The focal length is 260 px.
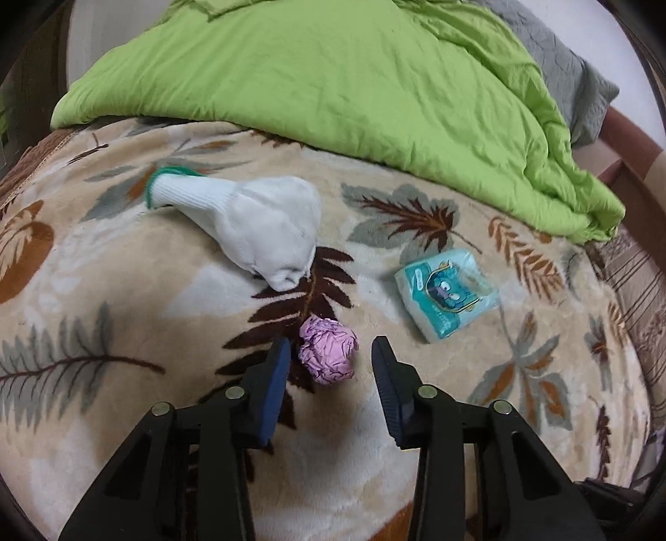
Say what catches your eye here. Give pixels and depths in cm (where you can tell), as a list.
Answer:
- crumpled pink paper ball (329, 354): 11.4 cm
- green duvet (333, 79): 25.0 cm
- teal tissue pack (448, 291): 16.0 cm
- grey pillow (570, 71)
- white sock (258, 229): 11.7 cm

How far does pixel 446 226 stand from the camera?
24.9 cm

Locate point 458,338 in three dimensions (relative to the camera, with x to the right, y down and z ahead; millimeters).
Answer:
(90, 44, 163)

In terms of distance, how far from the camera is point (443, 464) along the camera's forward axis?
0.152 feet

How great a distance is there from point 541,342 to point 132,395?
0.315 metres

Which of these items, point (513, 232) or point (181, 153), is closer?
point (181, 153)

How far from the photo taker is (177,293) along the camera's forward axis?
0.390 ft

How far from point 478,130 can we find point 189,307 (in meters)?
0.470

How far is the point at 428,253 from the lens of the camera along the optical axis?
0.212 metres

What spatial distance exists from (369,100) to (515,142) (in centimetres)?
34.4

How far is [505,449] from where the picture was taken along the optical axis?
0.152ft

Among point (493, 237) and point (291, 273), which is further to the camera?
point (493, 237)

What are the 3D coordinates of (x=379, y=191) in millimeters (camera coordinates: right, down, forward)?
(51, -91, 259)

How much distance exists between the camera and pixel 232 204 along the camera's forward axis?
0.372 feet

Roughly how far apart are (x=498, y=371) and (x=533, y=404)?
0.173 feet

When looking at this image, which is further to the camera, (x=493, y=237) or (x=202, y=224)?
(x=493, y=237)

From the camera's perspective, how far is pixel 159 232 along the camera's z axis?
0.433 feet

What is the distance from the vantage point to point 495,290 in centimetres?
17.1
